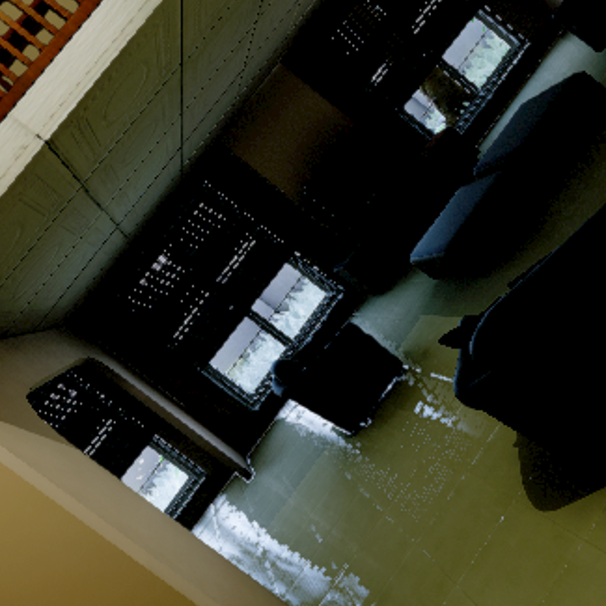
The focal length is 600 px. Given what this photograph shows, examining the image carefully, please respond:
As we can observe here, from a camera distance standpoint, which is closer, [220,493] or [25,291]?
[25,291]

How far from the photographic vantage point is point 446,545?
327 centimetres

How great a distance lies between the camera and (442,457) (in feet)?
12.7

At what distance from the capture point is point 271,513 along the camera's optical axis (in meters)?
5.66

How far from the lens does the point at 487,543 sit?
119 inches

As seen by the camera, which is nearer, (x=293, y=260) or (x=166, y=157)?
(x=166, y=157)

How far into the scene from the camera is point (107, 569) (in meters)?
2.62

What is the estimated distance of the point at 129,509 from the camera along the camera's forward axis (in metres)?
3.24

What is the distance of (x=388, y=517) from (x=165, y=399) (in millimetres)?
4003

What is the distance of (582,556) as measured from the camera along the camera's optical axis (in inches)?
100.0

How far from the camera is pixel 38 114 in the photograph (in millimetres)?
2554

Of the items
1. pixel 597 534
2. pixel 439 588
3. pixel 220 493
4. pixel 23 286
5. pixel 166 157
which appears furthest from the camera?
pixel 220 493

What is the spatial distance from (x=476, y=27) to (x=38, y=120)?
15.0 m

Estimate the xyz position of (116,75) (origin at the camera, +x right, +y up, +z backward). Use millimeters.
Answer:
(-922, 1116, -2803)

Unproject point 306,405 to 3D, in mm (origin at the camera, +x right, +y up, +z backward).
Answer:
(2, -848, -5045)

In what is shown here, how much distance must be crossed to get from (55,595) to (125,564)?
1.09ft

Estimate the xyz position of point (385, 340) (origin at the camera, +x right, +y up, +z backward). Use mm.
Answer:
(798, -369, -6227)

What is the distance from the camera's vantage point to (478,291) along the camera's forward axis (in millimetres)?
5092

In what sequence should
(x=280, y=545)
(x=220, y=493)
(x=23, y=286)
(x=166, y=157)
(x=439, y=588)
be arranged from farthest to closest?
(x=220, y=493) > (x=166, y=157) > (x=280, y=545) > (x=23, y=286) > (x=439, y=588)

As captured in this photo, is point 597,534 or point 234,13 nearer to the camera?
point 597,534

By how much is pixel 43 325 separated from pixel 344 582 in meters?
3.66

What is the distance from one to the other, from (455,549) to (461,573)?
0.16m

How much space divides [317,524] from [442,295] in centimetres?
236
